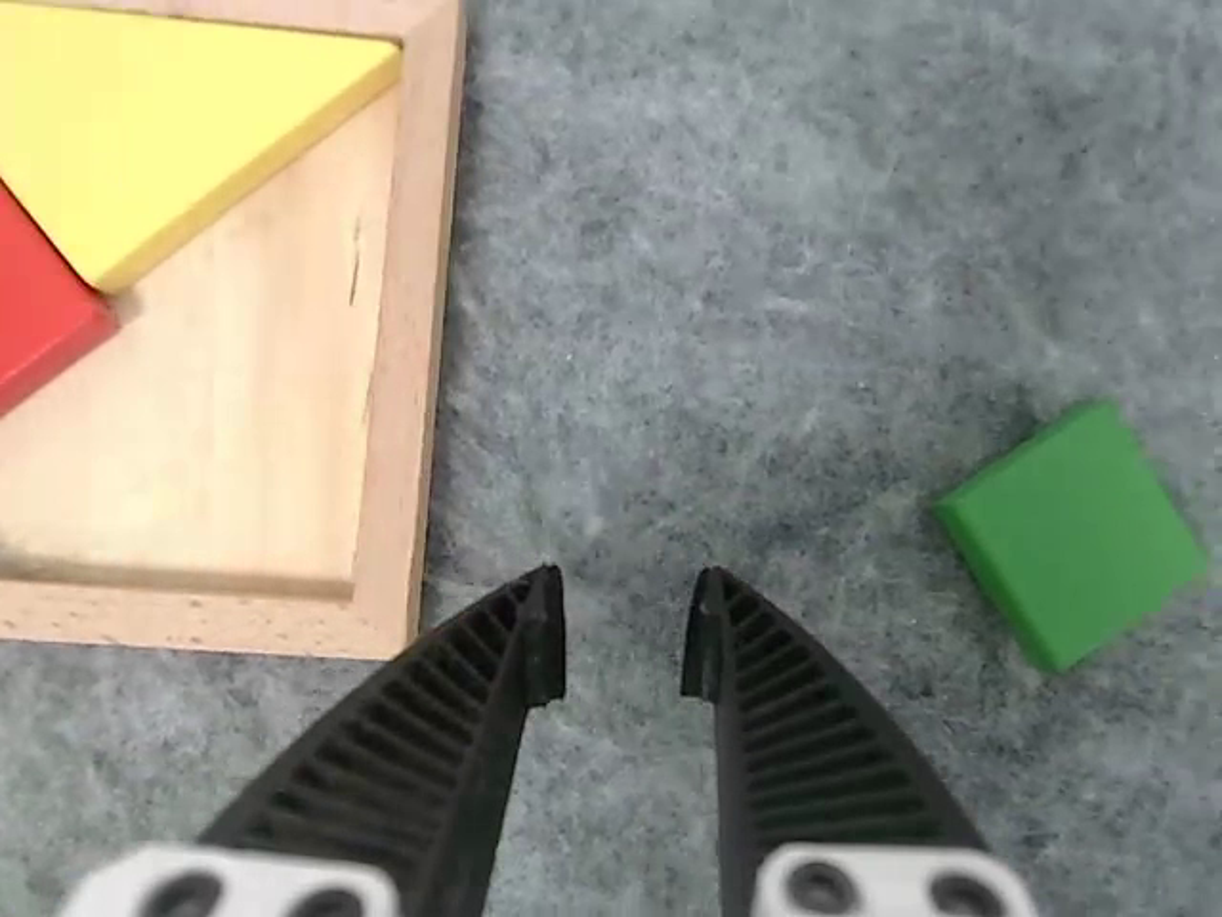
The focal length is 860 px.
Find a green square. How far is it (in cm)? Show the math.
Position in the image: (1068, 532)
Endpoints: (1014, 449), (1132, 626)
Size in pixels = √((1132 − 1014)² + (626 − 449)²) = 213 px
Physical size ≈ 3.8 cm
Depth = focal length × physical size / size in pixels = 860 × 3.8 / 213 = 15.3 cm
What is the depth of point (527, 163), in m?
0.169
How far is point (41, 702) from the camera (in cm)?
15.7
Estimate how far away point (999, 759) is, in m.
0.163
